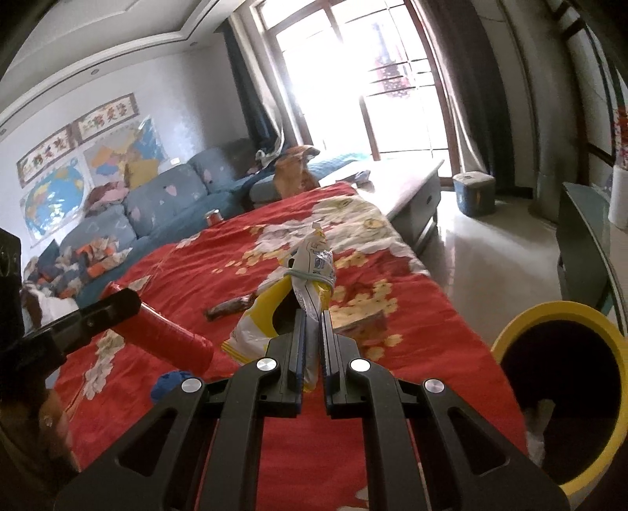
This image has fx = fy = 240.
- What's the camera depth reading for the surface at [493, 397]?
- around 12 centimetres
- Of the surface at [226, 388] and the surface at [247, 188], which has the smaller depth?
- the surface at [226, 388]
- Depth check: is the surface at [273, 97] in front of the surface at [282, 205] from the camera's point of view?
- nope
